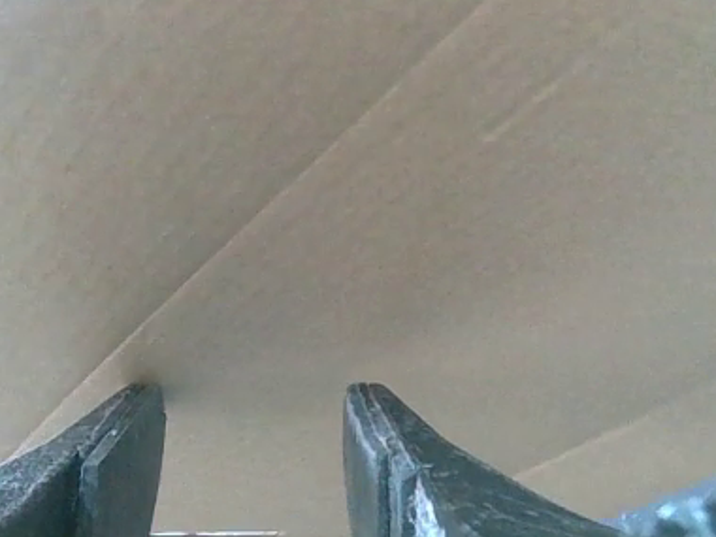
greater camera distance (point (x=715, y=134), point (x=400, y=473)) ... point (x=715, y=134)
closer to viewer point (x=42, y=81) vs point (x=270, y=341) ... point (x=42, y=81)
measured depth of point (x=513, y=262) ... 146 millimeters
